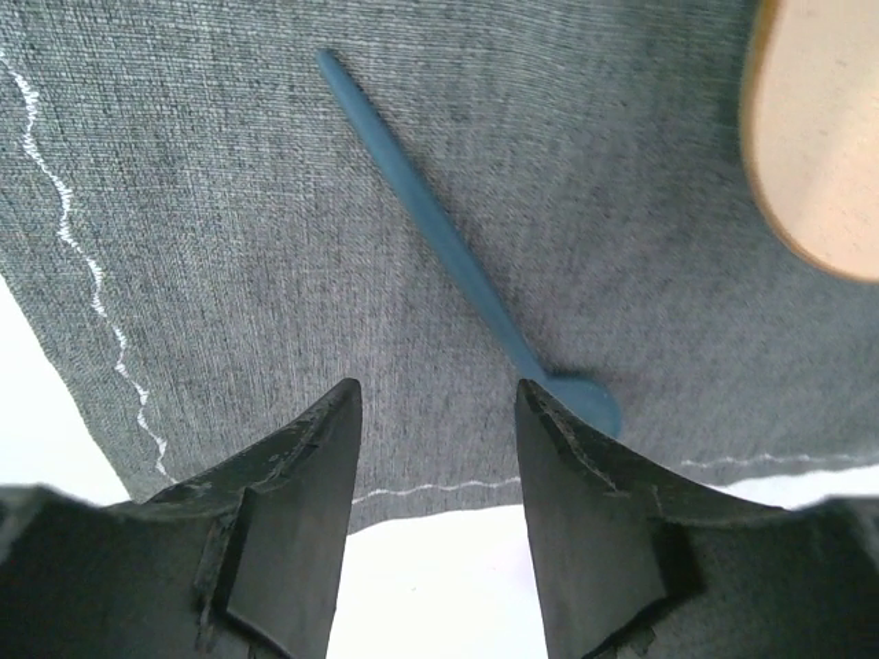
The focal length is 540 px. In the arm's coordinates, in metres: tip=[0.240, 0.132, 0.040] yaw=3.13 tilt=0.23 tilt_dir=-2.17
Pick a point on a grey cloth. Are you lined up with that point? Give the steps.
Grey cloth: at (206, 165)
Spot straight below the gripper: (423, 314)
Offset right in the picture ≈ -0.054 m
Offset up in the picture ≈ 0.053 m
Picture right, in the arm's axes = (cos(yaw), sin(yaw)) = (cos(3.13), sin(3.13)) = (-1.000, 0.012)
Picture up, in the arm's axes = (-sin(yaw), cos(yaw)) = (-0.012, -1.000)
Move = offset right × picture right + offset up × picture up = -0.054 × (-1.000, 0.012) + 0.053 × (-0.012, -1.000) = (0.053, -0.054) m
New position = tip + move = (0.240, 0.132) + (0.053, -0.054) = (0.293, 0.078) m
Distance to move = √(0.053² + (-0.054)²) = 0.076 m
Lined up (within 0.02 m)? 0.076 ≥ 0.02, so no
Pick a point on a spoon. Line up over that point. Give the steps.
Spoon: at (440, 234)
Spot straight below the gripper: (423, 314)
Offset right in the picture ≈ 0.005 m
Offset up in the picture ≈ 0.030 m
Picture right, in the arm's axes = (cos(yaw), sin(yaw)) = (cos(3.13), sin(3.13)) = (-1.000, 0.012)
Picture up, in the arm's axes = (-sin(yaw), cos(yaw)) = (-0.012, -1.000)
Move = offset right × picture right + offset up × picture up = 0.005 × (-1.000, 0.012) + 0.030 × (-0.012, -1.000) = (-0.005, -0.030) m
New position = tip + move = (0.240, 0.132) + (-0.005, -0.030) = (0.235, 0.102) m
Distance to move = √((-0.005)² + (-0.030)²) = 0.030 m
Already lined up (within 0.02 m)? 0.030 ≥ 0.02, so no
